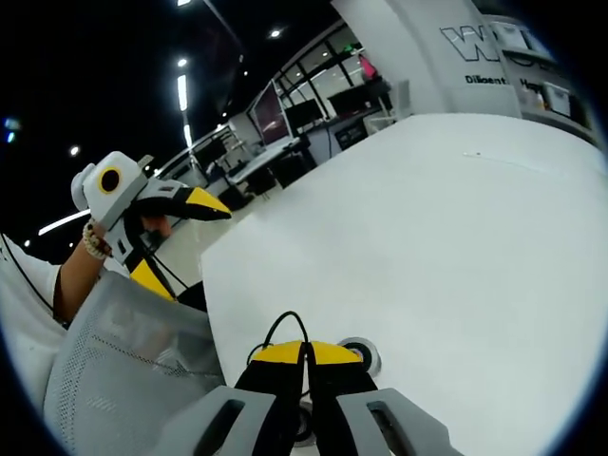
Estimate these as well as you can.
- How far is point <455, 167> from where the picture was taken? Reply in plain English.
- From the lens, point <455, 167> is about 26.9 centimeters away.
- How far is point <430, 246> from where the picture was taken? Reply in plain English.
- From the lens, point <430, 246> is about 19.1 centimeters away.
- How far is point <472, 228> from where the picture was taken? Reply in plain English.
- From the lens, point <472, 228> is about 17.3 centimeters away.
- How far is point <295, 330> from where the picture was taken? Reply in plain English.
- From the lens, point <295, 330> is about 19.6 centimeters away.
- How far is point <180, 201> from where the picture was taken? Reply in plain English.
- From the lens, point <180, 201> is about 15.7 centimeters away.
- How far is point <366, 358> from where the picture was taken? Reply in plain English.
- From the lens, point <366, 358> is about 12.4 centimeters away.
